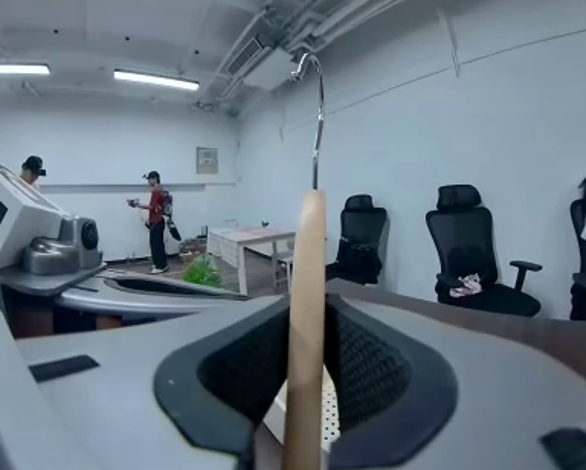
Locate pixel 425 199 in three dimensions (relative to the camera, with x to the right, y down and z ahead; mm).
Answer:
(1139, -276, 1788)

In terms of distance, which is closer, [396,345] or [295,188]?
[396,345]

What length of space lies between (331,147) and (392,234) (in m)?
1.25

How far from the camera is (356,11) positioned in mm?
1403

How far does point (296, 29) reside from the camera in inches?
74.71

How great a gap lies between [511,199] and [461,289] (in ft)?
2.43

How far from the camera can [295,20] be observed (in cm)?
189.9

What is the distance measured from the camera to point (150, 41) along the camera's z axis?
90.81 inches

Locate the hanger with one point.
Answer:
(304,348)

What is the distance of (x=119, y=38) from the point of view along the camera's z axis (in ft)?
6.87

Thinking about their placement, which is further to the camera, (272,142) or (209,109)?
(209,109)

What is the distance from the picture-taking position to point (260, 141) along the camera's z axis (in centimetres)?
397.7

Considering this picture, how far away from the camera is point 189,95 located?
370.7 centimetres

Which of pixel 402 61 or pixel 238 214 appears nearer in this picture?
pixel 402 61

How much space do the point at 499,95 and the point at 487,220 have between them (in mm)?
946

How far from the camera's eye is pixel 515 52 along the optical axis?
87.1cm

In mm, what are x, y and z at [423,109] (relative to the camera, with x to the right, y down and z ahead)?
(1137, -1060, 1608)

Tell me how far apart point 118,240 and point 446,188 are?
501.9cm
